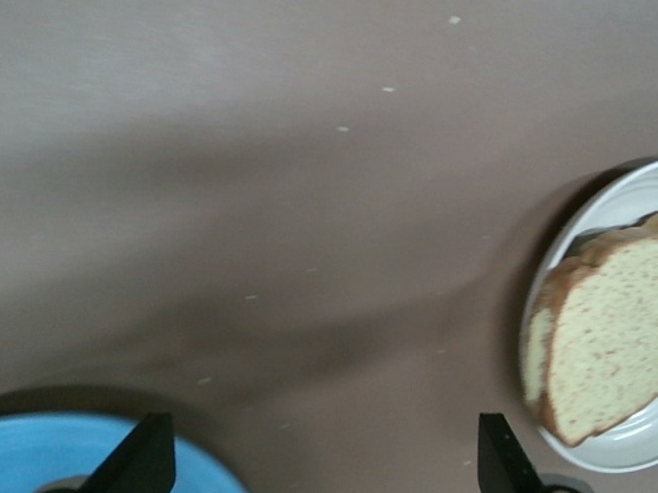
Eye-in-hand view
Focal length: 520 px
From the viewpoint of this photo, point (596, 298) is 25.6 cm away.
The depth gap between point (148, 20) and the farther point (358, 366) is 6.5 cm.
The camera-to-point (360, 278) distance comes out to 26.2 cm.
